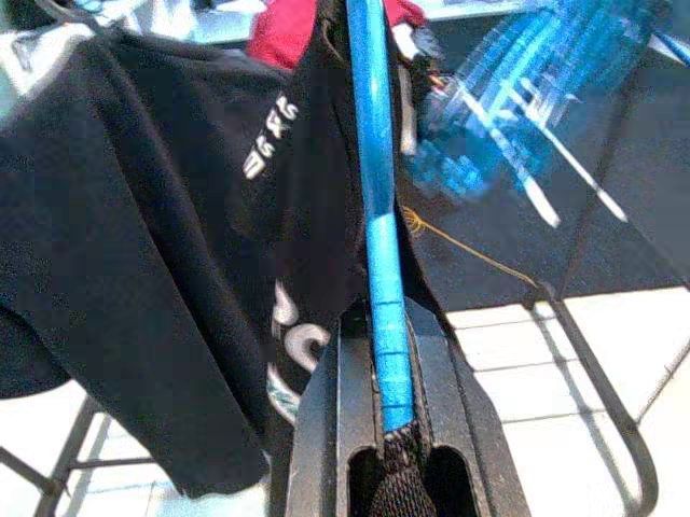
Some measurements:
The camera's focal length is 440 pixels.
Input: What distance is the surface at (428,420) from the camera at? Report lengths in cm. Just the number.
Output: 6.9
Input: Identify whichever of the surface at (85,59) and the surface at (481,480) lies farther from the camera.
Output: surface at (85,59)
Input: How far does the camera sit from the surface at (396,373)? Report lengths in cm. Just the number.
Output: 7.6
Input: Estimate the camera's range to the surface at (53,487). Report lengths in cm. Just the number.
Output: 84.3
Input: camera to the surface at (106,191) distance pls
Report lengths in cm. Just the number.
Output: 35.2
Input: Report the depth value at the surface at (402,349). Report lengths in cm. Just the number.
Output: 7.9
